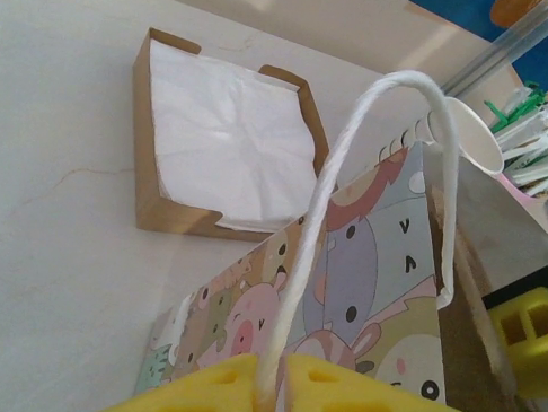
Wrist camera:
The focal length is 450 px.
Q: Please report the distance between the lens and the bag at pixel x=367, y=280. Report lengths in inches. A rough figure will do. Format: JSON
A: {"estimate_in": 6}
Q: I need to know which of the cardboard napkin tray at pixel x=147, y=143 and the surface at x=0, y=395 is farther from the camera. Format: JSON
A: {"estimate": "cardboard napkin tray at pixel x=147, y=143"}
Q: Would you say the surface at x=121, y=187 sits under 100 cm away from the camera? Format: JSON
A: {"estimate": true}
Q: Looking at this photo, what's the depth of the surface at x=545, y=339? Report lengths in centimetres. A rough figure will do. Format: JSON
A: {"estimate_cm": 14}
